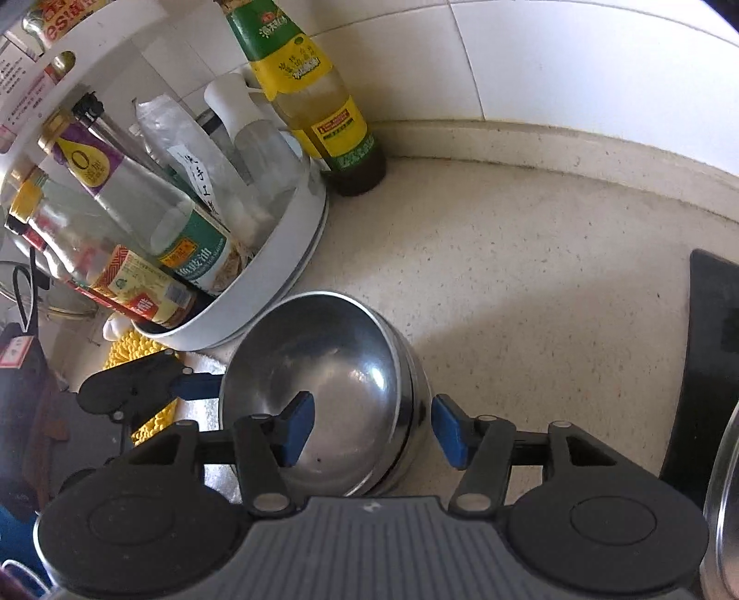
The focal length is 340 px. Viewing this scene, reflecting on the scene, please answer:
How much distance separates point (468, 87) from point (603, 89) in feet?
0.399

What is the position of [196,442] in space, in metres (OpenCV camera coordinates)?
(-0.044, 0.031, 0.076)

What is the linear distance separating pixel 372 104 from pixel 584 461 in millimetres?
364

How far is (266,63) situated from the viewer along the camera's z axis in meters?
0.215

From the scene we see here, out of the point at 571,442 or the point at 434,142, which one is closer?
the point at 571,442

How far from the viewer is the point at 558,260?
23.3 cm

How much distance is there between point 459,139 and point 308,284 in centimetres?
20.5

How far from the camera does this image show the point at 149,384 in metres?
0.201

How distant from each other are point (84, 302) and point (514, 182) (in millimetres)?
670

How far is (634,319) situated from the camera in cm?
18.9

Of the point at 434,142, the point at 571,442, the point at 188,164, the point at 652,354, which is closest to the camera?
the point at 571,442

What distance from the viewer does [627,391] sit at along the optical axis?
17.4cm

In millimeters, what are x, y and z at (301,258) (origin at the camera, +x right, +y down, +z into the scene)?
(-66, -60, 330)

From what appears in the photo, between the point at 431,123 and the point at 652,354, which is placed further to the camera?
the point at 431,123

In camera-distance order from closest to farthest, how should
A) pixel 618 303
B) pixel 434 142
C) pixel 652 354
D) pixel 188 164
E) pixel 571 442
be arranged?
pixel 571 442 → pixel 652 354 → pixel 618 303 → pixel 188 164 → pixel 434 142

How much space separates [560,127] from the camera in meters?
0.235

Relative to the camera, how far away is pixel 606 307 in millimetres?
203

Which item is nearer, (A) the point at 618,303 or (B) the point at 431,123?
(A) the point at 618,303

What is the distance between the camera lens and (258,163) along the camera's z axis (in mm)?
313

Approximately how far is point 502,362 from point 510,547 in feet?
0.619

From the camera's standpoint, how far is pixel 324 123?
0.891 feet

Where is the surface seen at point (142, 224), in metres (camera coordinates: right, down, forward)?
(-0.183, -0.077, 0.228)

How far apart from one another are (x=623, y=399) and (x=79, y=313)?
711mm
